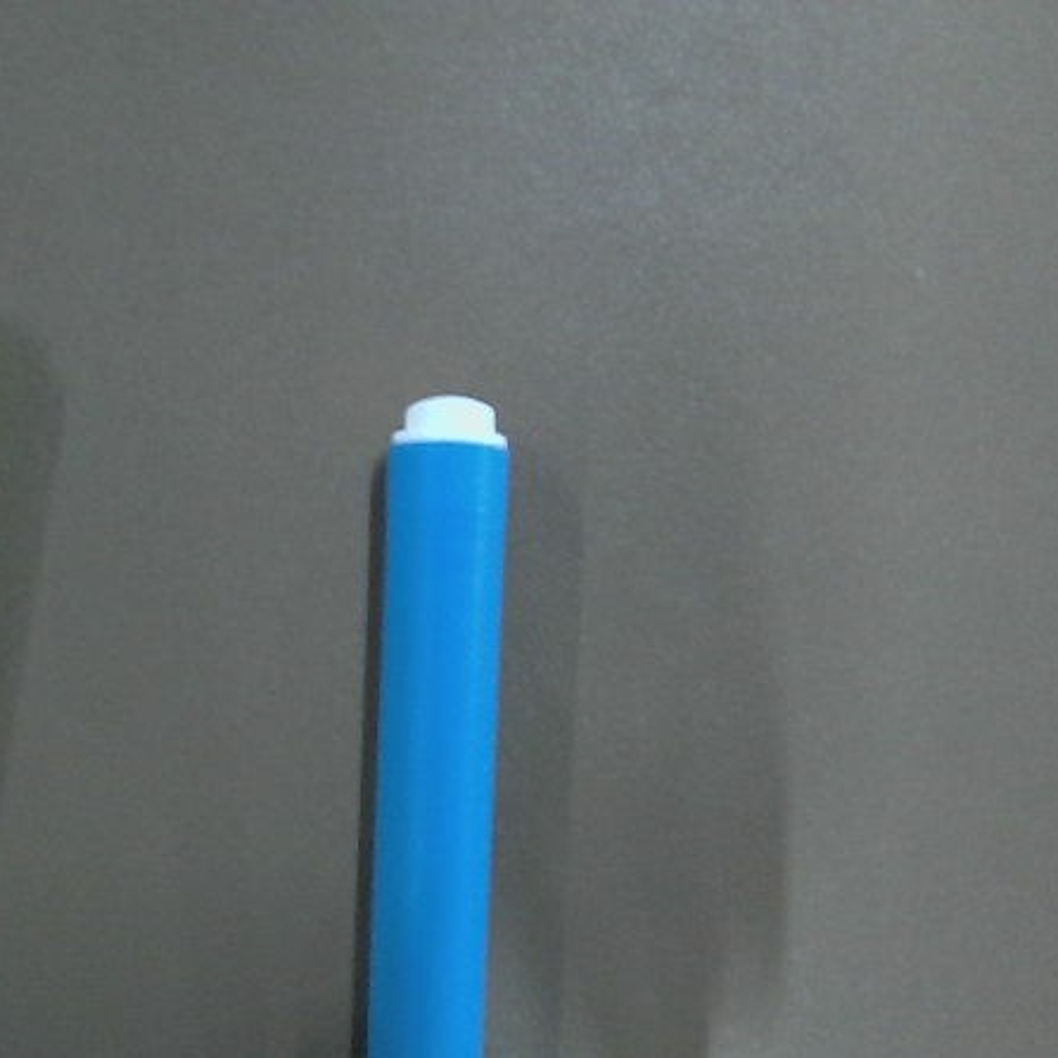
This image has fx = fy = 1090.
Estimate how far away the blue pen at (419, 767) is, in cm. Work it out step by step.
True span ≈ 1.5 cm
Edges: (379, 766), (495, 770)
Span in the image = √((495 − 379)² + (770 − 766)²) = 116 px
Depth = focal length × true span / span in the image = 1090 × 1.5 / 116 = 14.1 cm
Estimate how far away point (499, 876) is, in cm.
15.2
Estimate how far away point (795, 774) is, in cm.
15.3
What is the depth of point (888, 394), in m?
0.152
